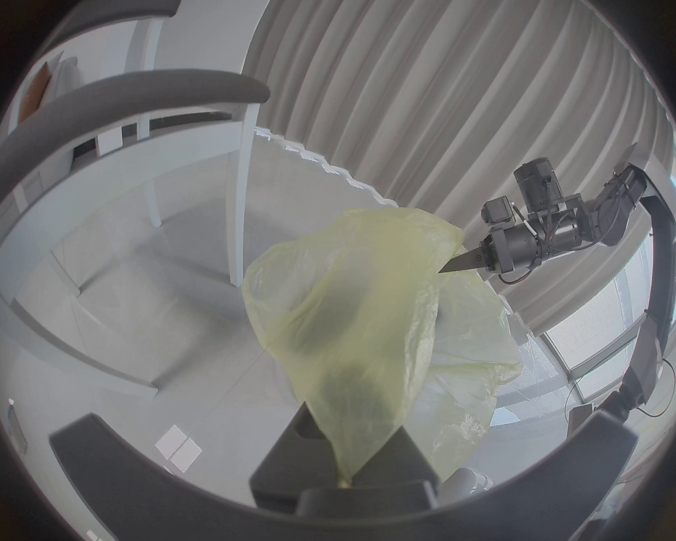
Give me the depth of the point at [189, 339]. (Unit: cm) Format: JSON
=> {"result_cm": 33.2}
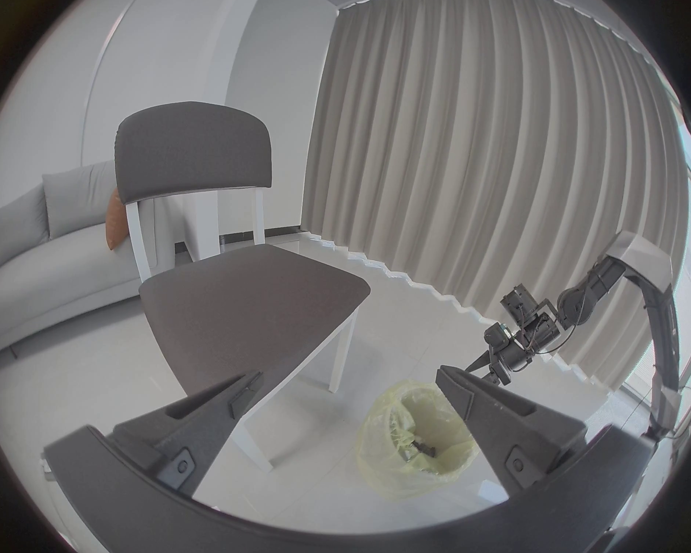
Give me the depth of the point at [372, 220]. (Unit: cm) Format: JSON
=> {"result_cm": 160.3}
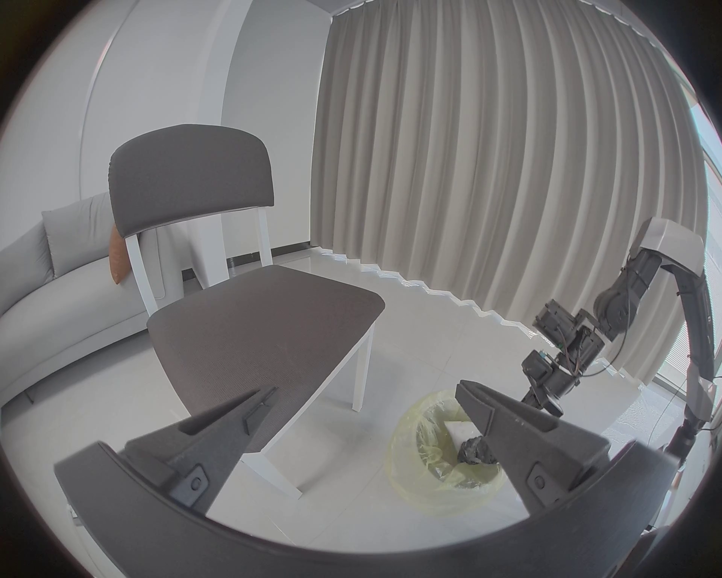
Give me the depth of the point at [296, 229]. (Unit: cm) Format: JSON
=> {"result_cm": 199.0}
